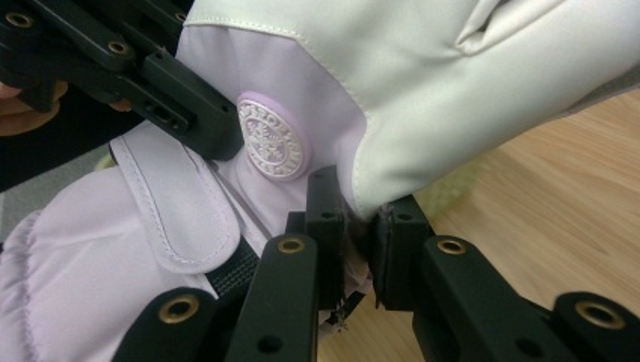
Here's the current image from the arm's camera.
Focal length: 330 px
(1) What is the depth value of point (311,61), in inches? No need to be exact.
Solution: It's about 3in away.
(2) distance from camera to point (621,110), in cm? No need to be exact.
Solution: About 33cm.
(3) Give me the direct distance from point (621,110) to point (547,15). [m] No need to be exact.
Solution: About 0.37m.
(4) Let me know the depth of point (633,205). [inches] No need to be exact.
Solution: About 11in.
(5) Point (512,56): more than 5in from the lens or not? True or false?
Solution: False
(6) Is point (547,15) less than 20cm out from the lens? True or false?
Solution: True
